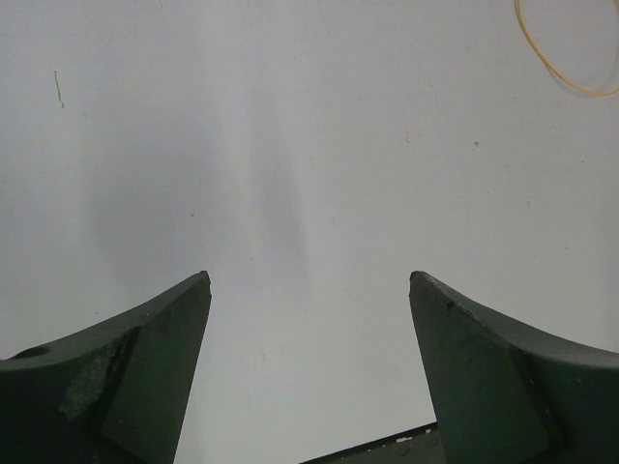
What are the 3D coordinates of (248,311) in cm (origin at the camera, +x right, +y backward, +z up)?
(-5.1, -29.9, -6.1)

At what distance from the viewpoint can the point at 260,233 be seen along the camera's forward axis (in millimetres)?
299

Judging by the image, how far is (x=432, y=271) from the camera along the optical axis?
0.340 m

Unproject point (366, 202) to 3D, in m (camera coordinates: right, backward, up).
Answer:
(0.045, -0.321, 0.028)

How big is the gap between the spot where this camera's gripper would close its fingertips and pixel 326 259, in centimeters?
16.5

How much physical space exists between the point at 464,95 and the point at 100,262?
33.4 cm

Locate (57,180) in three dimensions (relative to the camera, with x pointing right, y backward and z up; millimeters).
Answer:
(-179, -262, 38)

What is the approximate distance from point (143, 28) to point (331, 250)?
218 millimetres

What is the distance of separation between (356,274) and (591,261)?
25.9cm

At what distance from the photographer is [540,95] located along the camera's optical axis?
36.2 centimetres

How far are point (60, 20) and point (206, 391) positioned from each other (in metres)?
0.288

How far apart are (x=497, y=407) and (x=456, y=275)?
0.282 meters

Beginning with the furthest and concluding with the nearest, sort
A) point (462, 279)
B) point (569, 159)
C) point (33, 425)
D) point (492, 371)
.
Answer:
1. point (569, 159)
2. point (462, 279)
3. point (492, 371)
4. point (33, 425)

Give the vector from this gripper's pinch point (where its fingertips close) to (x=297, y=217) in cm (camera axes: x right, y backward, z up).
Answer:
(-1.1, -15.7, 3.2)

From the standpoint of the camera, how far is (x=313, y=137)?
0.307 meters

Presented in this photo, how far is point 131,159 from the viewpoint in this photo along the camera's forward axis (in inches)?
10.76

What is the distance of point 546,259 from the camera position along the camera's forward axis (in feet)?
1.219

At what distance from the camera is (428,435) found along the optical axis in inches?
13.50

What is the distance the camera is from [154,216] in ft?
0.914

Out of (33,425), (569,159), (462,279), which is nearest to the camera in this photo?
(33,425)

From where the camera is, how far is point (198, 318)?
13.6 cm

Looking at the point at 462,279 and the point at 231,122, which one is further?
the point at 462,279

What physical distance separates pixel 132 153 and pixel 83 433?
24.3 centimetres

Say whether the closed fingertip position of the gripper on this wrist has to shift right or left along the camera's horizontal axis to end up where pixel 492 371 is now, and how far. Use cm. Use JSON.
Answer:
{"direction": "right", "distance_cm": 4.1}

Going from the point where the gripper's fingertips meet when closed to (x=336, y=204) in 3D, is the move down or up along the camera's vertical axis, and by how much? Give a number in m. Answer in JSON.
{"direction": "up", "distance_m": 0.043}

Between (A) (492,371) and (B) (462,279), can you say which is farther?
(B) (462,279)

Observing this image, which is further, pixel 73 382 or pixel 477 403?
pixel 477 403
